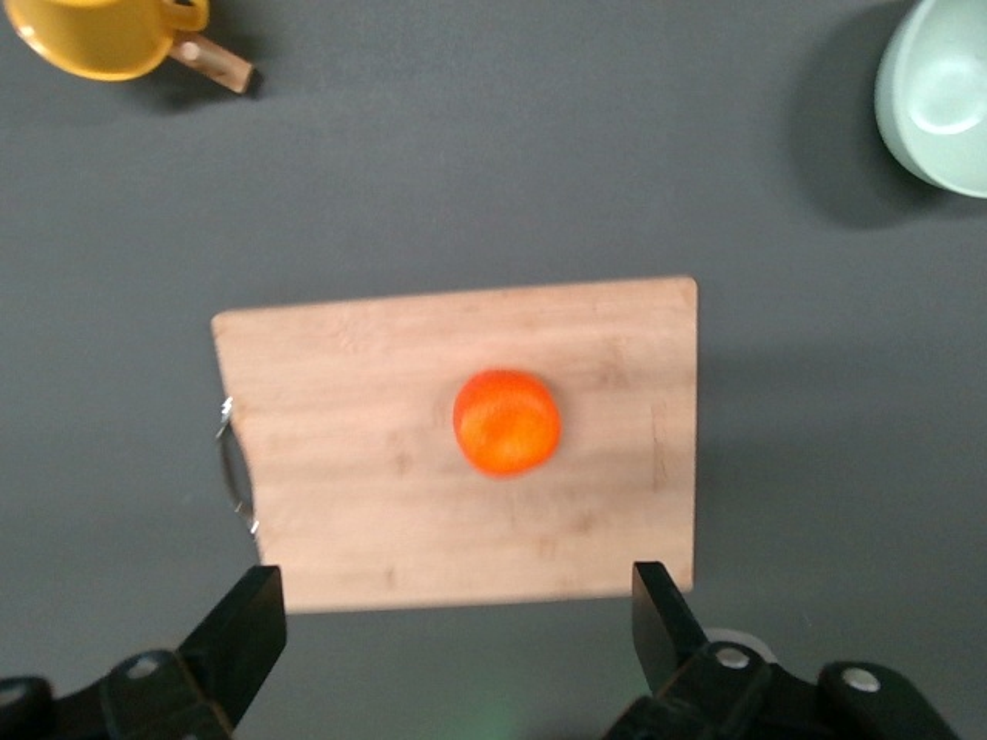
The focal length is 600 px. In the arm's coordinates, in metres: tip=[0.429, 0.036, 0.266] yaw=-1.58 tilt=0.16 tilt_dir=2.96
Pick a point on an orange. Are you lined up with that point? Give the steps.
Orange: pixel (505, 415)
Where the gripper would land: (491, 389)
Error right in the picture ≈ 0.009 m
Error up in the picture ≈ -0.012 m
Picture right, in the arm's axes = (cos(yaw), sin(yaw)) = (cos(-1.58), sin(-1.58)) = (-0.009, -1.000)
Picture up, in the arm's axes = (-sin(yaw), cos(yaw)) = (1.000, -0.009)
Move = error right × picture right + error up × picture up = 0.009 × (-0.009, -1.000) + (-0.012) × (1.000, -0.009) = (-0.012, -0.009) m
Goal = tip + move = (0.429, 0.036) + (-0.012, -0.009) = (0.417, 0.027) m
Distance to move = √((-0.012)² + (-0.009)²) = 0.015 m
Lined up (within 0.02 m)? 0.015 < 0.02, so yes
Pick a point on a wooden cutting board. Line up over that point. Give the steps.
Wooden cutting board: pixel (378, 520)
Where the gripper would land: (491, 389)
Error right in the picture ≈ -0.089 m
Error up in the picture ≈ -0.112 m
Picture right, in the arm's axes = (cos(yaw), sin(yaw)) = (cos(-1.58), sin(-1.58)) = (-0.009, -1.000)
Picture up, in the arm's axes = (-sin(yaw), cos(yaw)) = (1.000, -0.009)
Move = error right × picture right + error up × picture up = -0.089 × (-0.009, -1.000) + (-0.112) × (1.000, -0.009) = (-0.111, 0.090) m
Goal = tip + move = (0.429, 0.036) + (-0.111, 0.090) = (0.318, 0.126) m
Distance to move = √((-0.111)² + 0.090²) = 0.143 m
Lined up before the move (within 0.02 m)? 0.143 ≥ 0.02, so no
